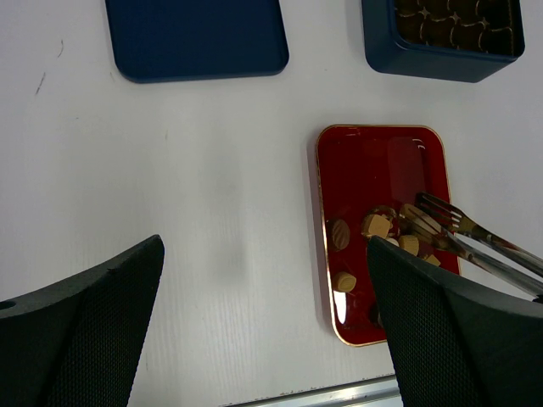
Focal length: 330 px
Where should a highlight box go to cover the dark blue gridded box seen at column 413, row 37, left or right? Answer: right
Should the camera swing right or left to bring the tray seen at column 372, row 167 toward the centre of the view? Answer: right
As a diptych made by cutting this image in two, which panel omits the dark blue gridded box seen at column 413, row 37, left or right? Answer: left
